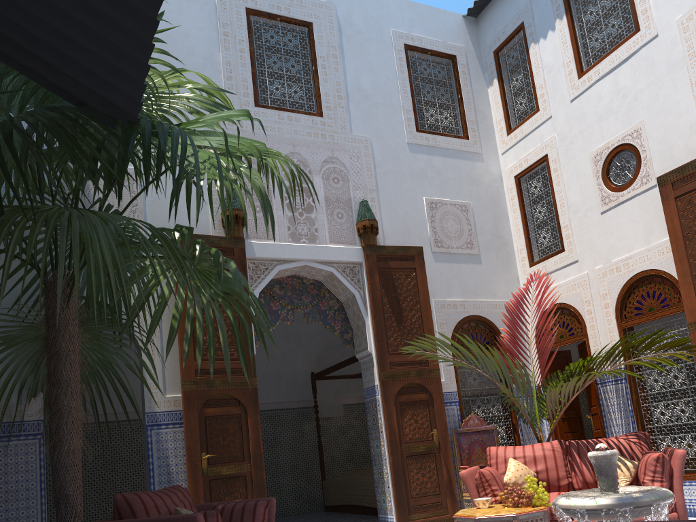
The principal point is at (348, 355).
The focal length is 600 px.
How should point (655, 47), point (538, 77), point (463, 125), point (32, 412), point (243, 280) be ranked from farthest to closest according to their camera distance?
1. point (463, 125)
2. point (538, 77)
3. point (655, 47)
4. point (32, 412)
5. point (243, 280)

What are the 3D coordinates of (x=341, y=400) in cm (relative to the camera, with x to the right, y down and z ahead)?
(-8, 60, 777)

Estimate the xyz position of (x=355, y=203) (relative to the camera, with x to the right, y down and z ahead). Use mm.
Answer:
(70, -1366, 5368)

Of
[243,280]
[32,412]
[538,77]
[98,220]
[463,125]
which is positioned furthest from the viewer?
[463,125]

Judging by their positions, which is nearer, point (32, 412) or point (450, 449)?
point (32, 412)

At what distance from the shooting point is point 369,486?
20.4 ft

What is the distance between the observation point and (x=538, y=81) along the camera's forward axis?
5.70 metres

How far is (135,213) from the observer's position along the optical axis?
451cm

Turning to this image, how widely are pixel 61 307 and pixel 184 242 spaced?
72 centimetres

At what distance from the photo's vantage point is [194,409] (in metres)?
4.29

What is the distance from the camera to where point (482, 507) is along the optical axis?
3.64 m

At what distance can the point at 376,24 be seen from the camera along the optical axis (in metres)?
5.90

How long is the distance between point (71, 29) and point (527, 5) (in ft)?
17.0

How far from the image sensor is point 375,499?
6.11 m

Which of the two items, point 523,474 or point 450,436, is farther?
point 450,436

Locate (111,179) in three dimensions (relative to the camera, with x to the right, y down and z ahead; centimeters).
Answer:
(-94, -70, 238)

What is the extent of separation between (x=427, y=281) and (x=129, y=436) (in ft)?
12.5

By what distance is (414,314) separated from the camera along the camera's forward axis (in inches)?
208

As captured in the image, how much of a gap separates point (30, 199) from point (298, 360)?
581 centimetres

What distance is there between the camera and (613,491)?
7.02 feet

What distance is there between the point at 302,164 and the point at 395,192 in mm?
935

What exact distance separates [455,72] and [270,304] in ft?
10.8

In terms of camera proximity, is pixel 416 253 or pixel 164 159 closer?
pixel 164 159
